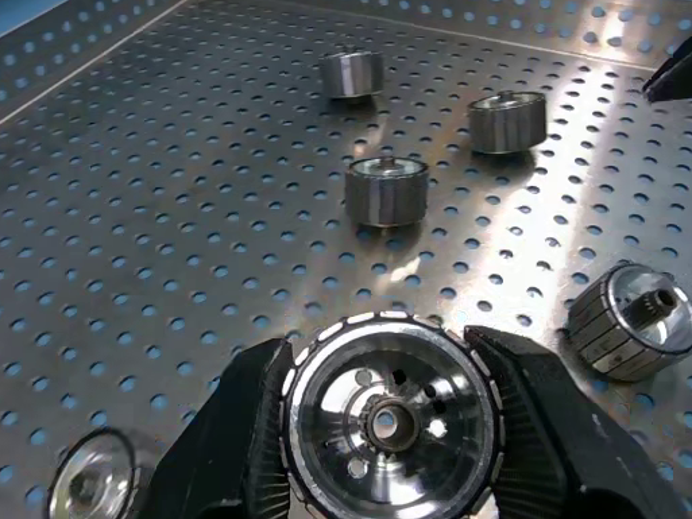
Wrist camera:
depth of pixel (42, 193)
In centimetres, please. 27.2 cm
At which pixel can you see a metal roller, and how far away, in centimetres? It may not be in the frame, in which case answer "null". (387, 428), 8.3 cm
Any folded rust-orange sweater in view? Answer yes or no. no
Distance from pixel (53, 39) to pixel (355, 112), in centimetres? 20.6 cm
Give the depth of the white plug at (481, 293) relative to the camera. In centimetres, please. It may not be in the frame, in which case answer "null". null
